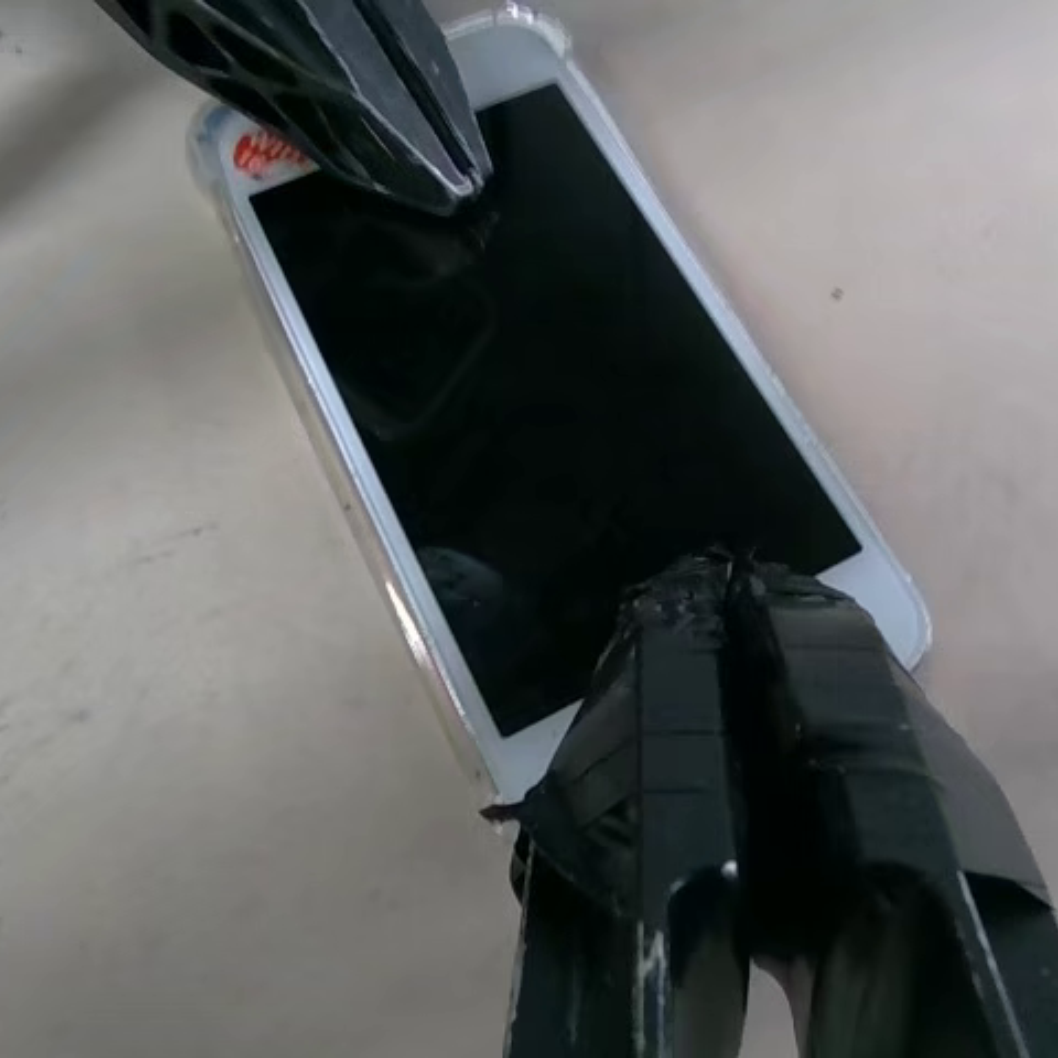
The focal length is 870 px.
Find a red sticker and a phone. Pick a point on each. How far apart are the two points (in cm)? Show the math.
Red sticker: pixel (258, 153), depth ≈ 12.4 cm
Phone: pixel (538, 402), depth ≈ 11.6 cm
Gap across the image ≈ 5.6 cm
Depth gap = 12.4 - 11.6 = 0.8 cm
Distance = √(gap across the image² + depth gap²) = √(5.6² + 0.8²) = 5.7 cm
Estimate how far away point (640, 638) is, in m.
0.07
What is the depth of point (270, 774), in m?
0.10
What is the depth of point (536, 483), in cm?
11.2
